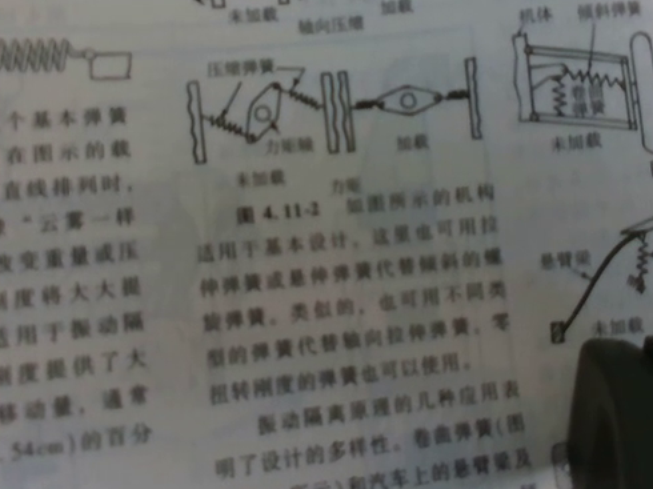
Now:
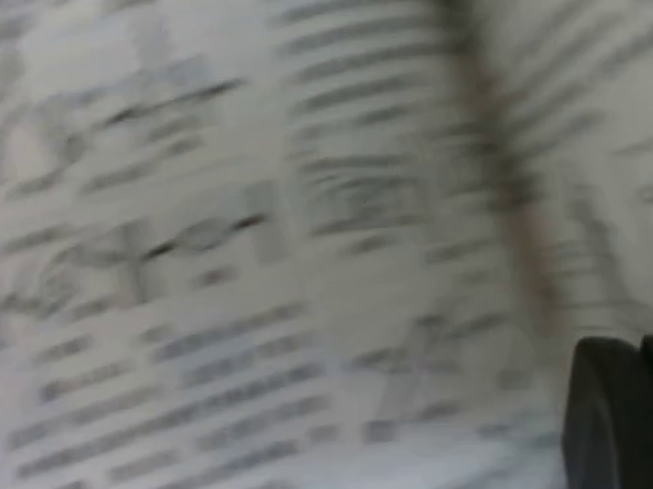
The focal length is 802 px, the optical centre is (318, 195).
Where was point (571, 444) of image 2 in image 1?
on the gripper
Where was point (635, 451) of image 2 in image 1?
on the gripper
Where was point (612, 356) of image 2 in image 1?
on the gripper
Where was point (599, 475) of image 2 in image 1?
on the gripper
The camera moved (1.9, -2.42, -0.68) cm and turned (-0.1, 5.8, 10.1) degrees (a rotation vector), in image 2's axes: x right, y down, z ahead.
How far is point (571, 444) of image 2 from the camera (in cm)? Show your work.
In image 1: it moves with the camera, so can't triangulate
Depth by eye ≈ 11.2 cm
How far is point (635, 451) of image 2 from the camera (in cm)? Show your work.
In image 1: it moves with the camera, so can't triangulate
Depth by eye ≈ 8.1 cm
